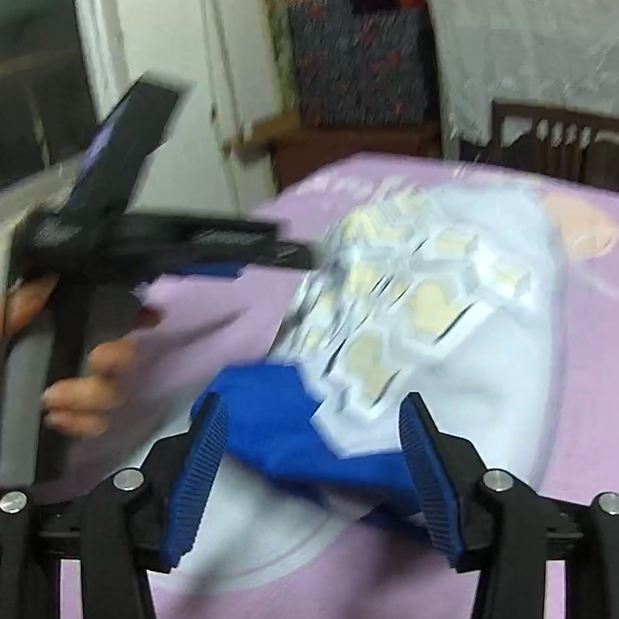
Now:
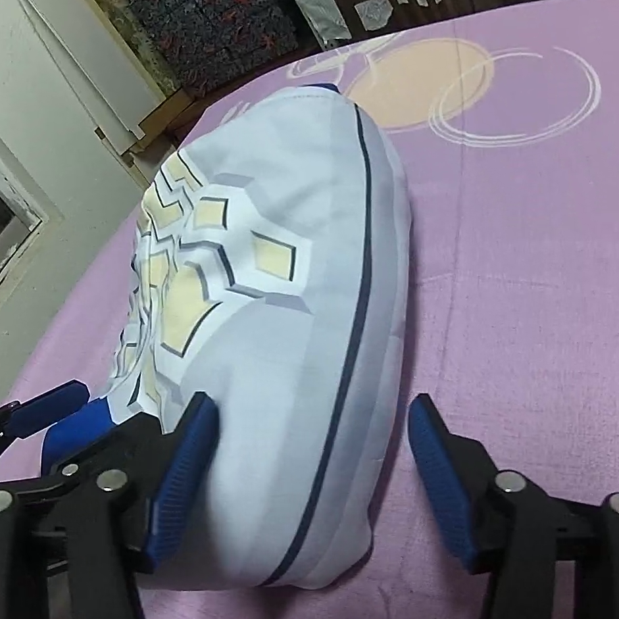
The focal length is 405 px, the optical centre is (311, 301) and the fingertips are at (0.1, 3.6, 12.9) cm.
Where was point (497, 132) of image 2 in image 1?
[613, 285]
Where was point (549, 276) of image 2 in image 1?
out of view
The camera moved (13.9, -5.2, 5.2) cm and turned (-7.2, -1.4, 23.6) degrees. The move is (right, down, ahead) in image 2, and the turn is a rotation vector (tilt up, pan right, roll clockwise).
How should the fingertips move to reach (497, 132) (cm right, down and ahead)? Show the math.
Match in image 1: (613, 285)
Lens distortion: too large to triangulate
Estimated depth: about 24.6 cm
Right of the camera: about 13.1 cm
Down from the camera: about -11.9 cm
From the fingertips = (right, down, depth) - fingertips = (13.1, -11.9, 24.6) - (0.1, 3.6, 12.9) = (13.0, -15.5, 11.7) cm
Between the fingers? no
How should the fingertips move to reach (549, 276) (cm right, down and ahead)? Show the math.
Match in image 1: out of view, so can't triangulate
Estimated depth: about 15.7 cm
Right of the camera: about 10.5 cm
Down from the camera: about -1.1 cm
From the fingertips = (right, down, depth) - fingertips = (10.5, -1.1, 15.7) - (0.1, 3.6, 12.9) = (10.4, -4.7, 2.8) cm
Between the fingers? no
